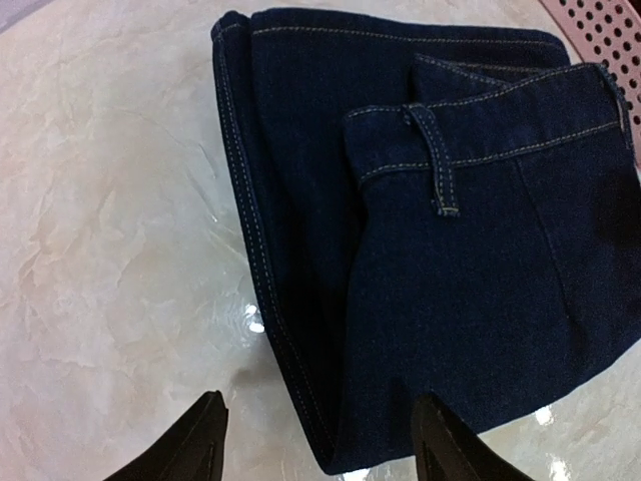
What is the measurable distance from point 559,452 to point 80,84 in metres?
0.404

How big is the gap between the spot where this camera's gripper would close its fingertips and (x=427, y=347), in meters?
0.056

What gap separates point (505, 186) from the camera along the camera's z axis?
148 millimetres

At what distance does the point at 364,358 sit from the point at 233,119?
12.1 cm

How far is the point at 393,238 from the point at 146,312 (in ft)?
0.398

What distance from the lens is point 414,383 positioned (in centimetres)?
12.2

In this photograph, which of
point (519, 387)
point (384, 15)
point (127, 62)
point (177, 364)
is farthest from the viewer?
point (384, 15)

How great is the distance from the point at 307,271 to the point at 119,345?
10.3cm

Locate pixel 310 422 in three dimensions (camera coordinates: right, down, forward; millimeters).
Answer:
(-3, 82, 134)

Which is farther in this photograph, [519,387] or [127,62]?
[127,62]

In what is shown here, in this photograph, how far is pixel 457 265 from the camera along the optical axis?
0.139 m

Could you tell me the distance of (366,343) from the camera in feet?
0.420

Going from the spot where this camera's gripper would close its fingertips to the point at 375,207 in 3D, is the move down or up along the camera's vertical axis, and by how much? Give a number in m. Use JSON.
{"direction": "up", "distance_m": 0.064}

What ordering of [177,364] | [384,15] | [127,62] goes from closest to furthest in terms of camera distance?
[177,364] → [127,62] → [384,15]

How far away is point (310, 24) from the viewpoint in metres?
0.158

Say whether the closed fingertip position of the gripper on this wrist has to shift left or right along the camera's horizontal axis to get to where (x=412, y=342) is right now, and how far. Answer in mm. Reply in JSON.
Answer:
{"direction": "right", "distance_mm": 37}

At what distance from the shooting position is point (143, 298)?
0.151m

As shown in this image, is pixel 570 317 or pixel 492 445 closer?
pixel 570 317

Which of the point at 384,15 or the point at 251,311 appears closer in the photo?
the point at 251,311

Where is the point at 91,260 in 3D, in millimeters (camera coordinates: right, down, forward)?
(-118, 13, 150)

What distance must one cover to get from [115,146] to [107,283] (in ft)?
0.246

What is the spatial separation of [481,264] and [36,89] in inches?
11.34

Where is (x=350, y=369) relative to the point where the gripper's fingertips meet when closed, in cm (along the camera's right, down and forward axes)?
(1.2, 0.0, 3.3)

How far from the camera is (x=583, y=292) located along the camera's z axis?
0.134 m

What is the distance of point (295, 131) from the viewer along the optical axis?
0.158 metres

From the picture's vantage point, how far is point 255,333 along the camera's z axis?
15.6cm

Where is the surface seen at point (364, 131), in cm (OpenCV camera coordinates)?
(2.2, -4.8, 15.4)
